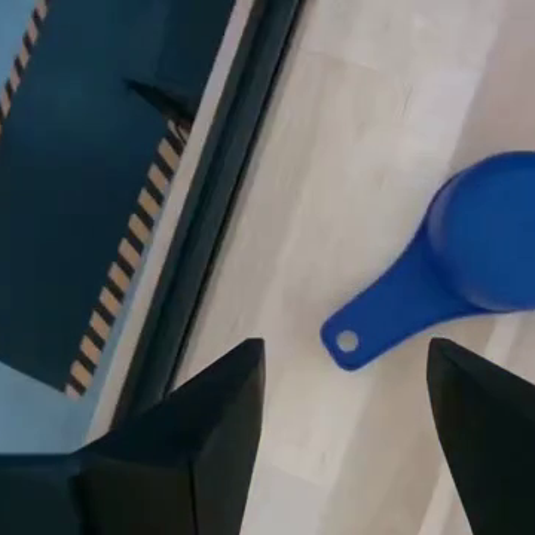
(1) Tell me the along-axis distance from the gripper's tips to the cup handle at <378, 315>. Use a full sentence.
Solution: The forward offset of the cup handle at <378, 315> from the gripper's fingertips along the gripper's pointing direction is 13.0 cm.
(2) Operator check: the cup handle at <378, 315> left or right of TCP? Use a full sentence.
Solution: To reach the cup handle at <378, 315>, the hand has to go right.
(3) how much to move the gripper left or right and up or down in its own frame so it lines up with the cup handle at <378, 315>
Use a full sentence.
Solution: To center the cup handle at <378, 315> on the tool axis, the gripper moves 3.0 cm to the right and 5.1 cm down.
